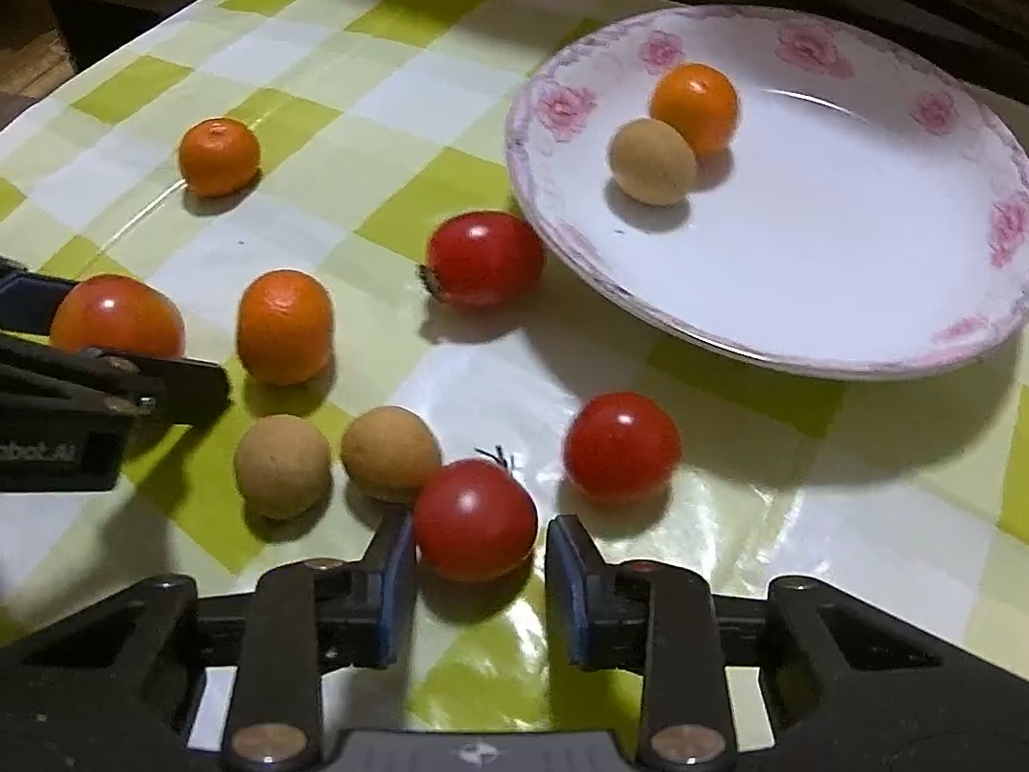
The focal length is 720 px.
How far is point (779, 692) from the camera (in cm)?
7.8
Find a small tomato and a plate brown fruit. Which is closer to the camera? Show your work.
Small tomato: at (475, 518), depth: about 14.0 cm
Plate brown fruit: at (652, 162), depth: about 21.8 cm
Depths: 14.0 < 21.8
Closer to the camera: small tomato
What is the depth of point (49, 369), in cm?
13.5
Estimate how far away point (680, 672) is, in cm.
7.1
